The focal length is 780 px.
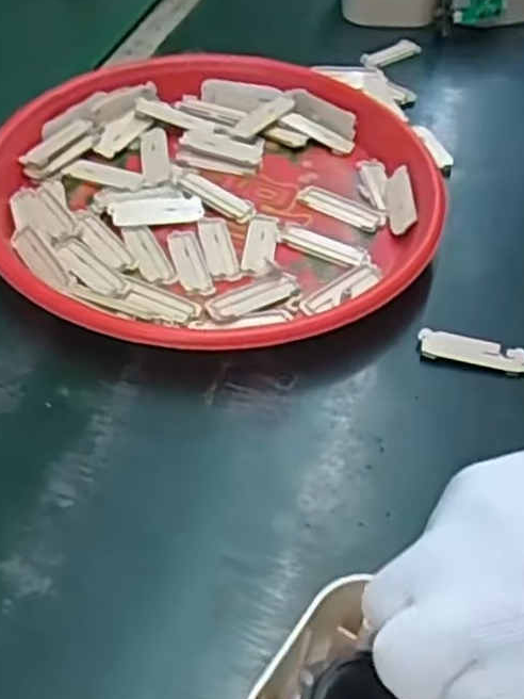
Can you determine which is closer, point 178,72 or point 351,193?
point 351,193

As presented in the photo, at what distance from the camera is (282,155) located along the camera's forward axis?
55.9cm

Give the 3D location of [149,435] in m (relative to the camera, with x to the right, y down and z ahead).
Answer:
(-0.059, 0.045, 0.404)

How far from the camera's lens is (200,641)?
1.093ft

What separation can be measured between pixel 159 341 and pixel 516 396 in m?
0.196

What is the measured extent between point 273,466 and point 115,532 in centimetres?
8.6

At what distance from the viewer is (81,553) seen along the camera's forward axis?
355 millimetres

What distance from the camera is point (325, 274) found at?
1.579ft

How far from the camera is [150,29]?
699 mm

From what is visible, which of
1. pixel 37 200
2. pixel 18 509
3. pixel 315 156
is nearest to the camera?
pixel 18 509

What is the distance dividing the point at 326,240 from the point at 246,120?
13.0cm

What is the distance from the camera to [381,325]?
1.499 ft

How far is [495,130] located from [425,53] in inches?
4.57

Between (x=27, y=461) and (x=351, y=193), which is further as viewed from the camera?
(x=351, y=193)

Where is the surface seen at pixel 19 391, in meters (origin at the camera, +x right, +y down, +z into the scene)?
(-0.130, 0.023, 0.416)

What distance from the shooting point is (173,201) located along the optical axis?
51.1 centimetres

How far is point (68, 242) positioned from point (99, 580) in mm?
218

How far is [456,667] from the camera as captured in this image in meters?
0.233

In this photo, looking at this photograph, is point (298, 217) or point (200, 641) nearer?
point (200, 641)

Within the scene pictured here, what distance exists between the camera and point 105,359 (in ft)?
1.409

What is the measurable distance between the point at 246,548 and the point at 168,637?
0.179ft

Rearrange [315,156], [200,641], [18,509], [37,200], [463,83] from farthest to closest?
[463,83], [315,156], [37,200], [18,509], [200,641]

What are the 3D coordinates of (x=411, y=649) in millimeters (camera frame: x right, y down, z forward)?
(46, 93, 241)
